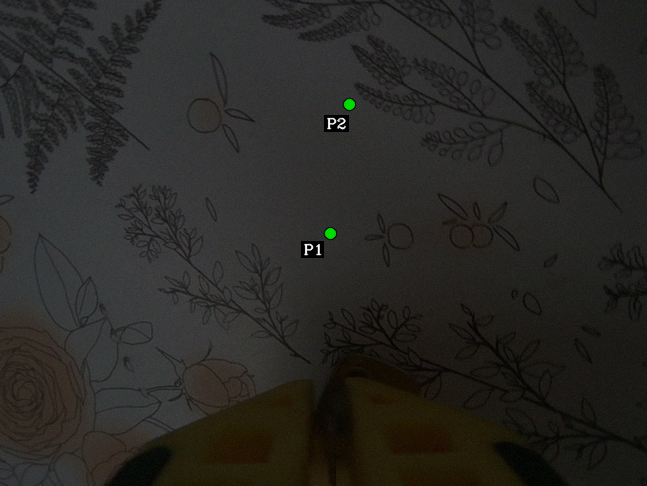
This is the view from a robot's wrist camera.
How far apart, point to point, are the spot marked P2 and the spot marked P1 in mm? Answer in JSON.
{"value_mm": 28}
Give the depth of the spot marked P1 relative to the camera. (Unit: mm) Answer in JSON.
{"value_mm": 94}
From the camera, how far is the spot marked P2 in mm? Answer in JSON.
{"value_mm": 90}
